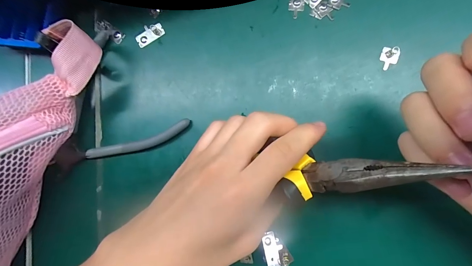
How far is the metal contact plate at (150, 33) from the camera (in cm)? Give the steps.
Endpoints: (136, 41), (162, 26)
Actual size ≈ 3.0 cm
Apparent size = √((162 − 136)² + (41 − 26)²) = 30 px
Focal length ≈ 240 px
Depth = focal length × actual size ÷ apparent size = 240 × 3.0 ÷ 30 = 24.0 cm
